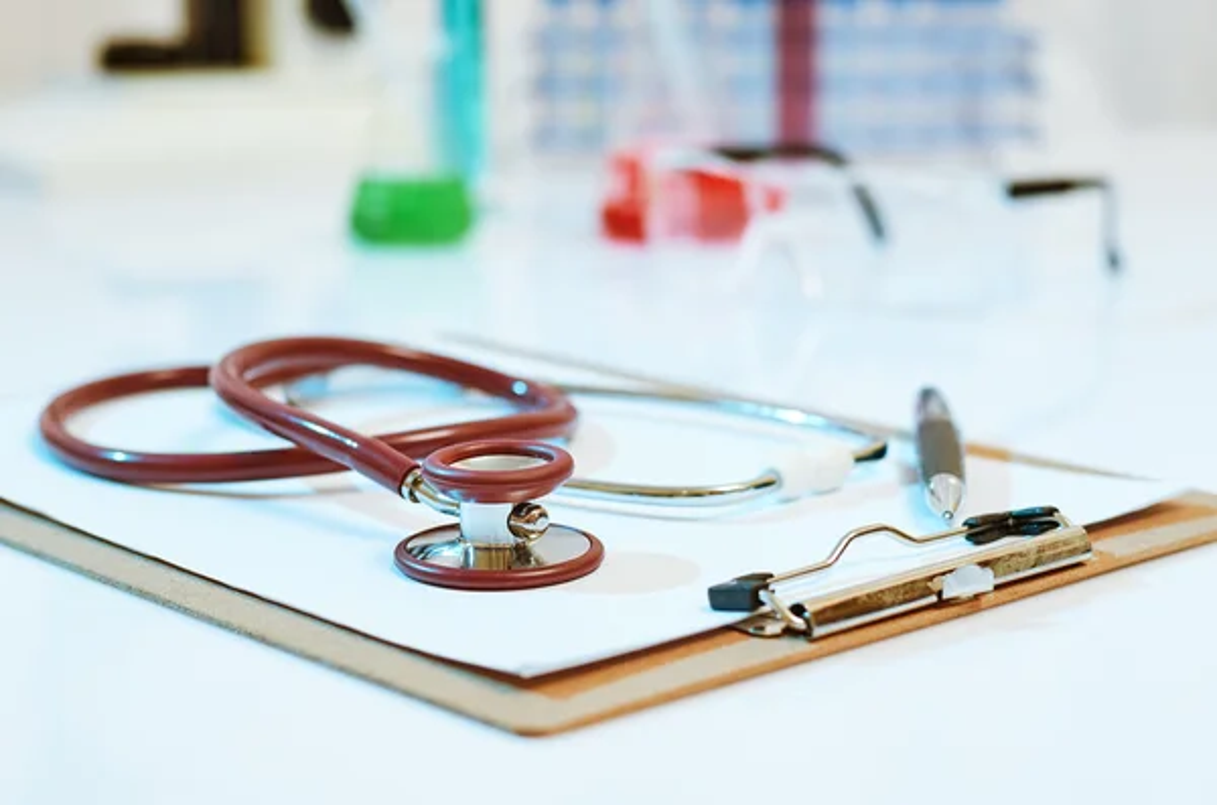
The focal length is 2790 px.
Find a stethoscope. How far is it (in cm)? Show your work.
Position in the image: (435, 459)
Endpoints: (45, 416), (873, 459)
Apparent size = √((873 - 45)² + (459 - 416)²) = 829 px
Physical size ≈ 21.4 cm
Depth = focal length × physical size / apparent size = 2790 × 21.4 / 829 = 72.0 cm
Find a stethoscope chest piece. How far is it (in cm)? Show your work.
Position in the image: (497, 524)
Endpoints: (398, 544), (599, 540)
Apparent size = √((599 - 398)² + (544 - 540)²) = 201 px
Physical size ≈ 4.9 cm
Depth = focal length × physical size / apparent size = 2790 × 4.9 / 201 = 68.0 cm
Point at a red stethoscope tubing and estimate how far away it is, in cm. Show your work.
Position in the image: (299, 422)
Endpoints: (39, 426), (570, 406)
Apparent size = √((570 - 39)² + (426 - 406)²) = 531 px
Physical size ≈ 14.8 cm
Depth = focal length × physical size / apparent size = 2790 × 14.8 / 531 = 77.8 cm
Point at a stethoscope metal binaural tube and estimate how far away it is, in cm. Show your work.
Position in the image: (704, 495)
Endpoints: (291, 402), (879, 459)
Apparent size = √((879 - 291)² + (459 - 402)²) = 591 px
Physical size ≈ 16.0 cm
Depth = focal length × physical size / apparent size = 2790 × 16.0 / 591 = 75.5 cm
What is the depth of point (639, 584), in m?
0.678
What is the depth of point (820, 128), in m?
1.656
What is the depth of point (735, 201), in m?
1.415
